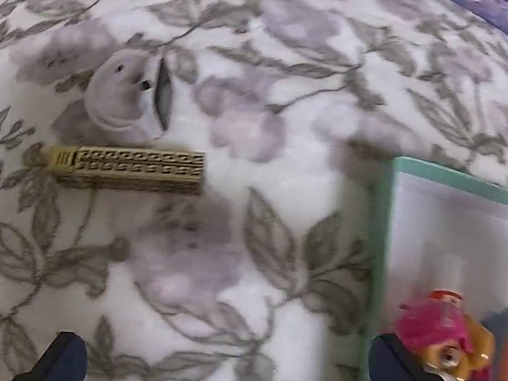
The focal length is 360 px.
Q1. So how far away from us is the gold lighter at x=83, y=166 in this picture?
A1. ~0.166 meters

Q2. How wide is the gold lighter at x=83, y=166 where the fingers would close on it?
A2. ~0.021 meters

